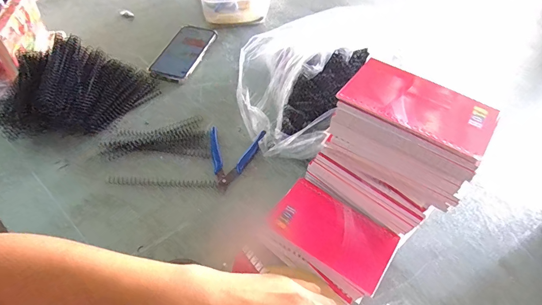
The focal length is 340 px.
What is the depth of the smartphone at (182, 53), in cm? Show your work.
Edge pixels: (204, 28), (162, 79)
Real size parallel to the image plane ≈ 13.2 cm
Apparent size = √((204 - 162)² + (79 - 28)²) = 66 px
Depth = focal length · real size / apparent size = 340 · 13.2 / 66 = 68.0 cm
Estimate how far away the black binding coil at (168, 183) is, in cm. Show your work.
Edge pixels: (107, 180), (217, 185)
Real size parallel to the image plane ≈ 16.0 cm
Apparent size = √((217 - 107)² + (185 - 180)²) = 110 px
Depth = focal length · real size / apparent size = 340 · 16.0 / 110 = 49.5 cm
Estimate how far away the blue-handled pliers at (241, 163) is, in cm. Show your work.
Edge pixels: (265, 133), (215, 187)
Real size parallel to the image plane ≈ 11.1 cm
Apparent size = √((265 - 215)² + (187 - 133)²) = 74 px
Depth = focal length · real size / apparent size = 340 · 11.1 / 74 = 51.0 cm
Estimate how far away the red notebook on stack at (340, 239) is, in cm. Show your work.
Edge pixels: (273, 209), (383, 275)
Real size parallel to the image plane ≈ 14.2 cm
Apparent size = √((383 - 273)² + (275 - 209)²) = 128 px
Depth = focal length · real size / apparent size = 340 · 14.2 / 128 = 37.7 cm
